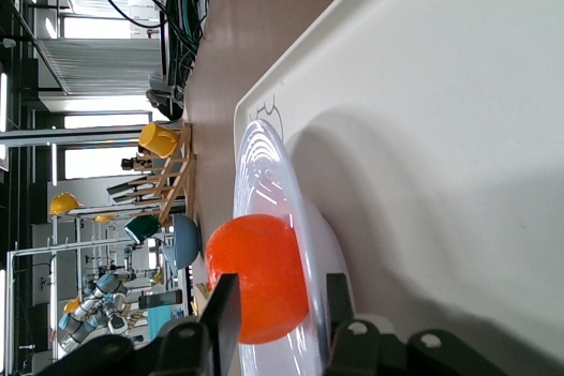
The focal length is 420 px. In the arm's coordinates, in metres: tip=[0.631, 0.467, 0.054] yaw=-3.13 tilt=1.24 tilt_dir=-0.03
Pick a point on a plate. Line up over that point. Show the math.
Plate: pixel (283, 366)
Spot straight below the gripper: (386, 276)
Error right in the image ≈ -0.098 m
Error up in the image ≈ -0.096 m
Image right, in the arm's axes = (cos(yaw), sin(yaw)) = (cos(-3.13), sin(-3.13)) = (-1.000, -0.012)
Image up, in the arm's axes = (-sin(yaw), cos(yaw)) = (0.012, -1.000)
Move = error right × image right + error up × image up = -0.098 × (-1.000, -0.012) + (-0.096) × (0.012, -1.000) = (0.097, 0.097) m
New position = tip + move = (0.631, 0.467) + (0.097, 0.097) = (0.728, 0.564) m
Length of the move = √(0.097² + 0.097²) = 0.137 m
Lined up before the move (within 0.02 m)? 0.137 ≥ 0.02, so no
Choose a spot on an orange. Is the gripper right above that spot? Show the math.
Orange: pixel (253, 247)
Spot straight below the gripper: (386, 276)
Error right in the image ≈ -0.053 m
Error up in the image ≈ 0.002 m
Image right, in the arm's axes = (cos(yaw), sin(yaw)) = (cos(-3.13), sin(-3.13)) = (-1.000, -0.012)
Image up, in the arm's axes = (-sin(yaw), cos(yaw)) = (0.012, -1.000)
Move = error right × image right + error up × image up = -0.053 × (-1.000, -0.012) + 0.002 × (0.012, -1.000) = (0.053, -0.001) m
New position = tip + move = (0.631, 0.467) + (0.053, -0.001) = (0.684, 0.466) m
Length of the move = √(0.053² + (-0.001)²) = 0.053 m
Lined up (within 0.02 m)? 0.053 ≥ 0.02, so no
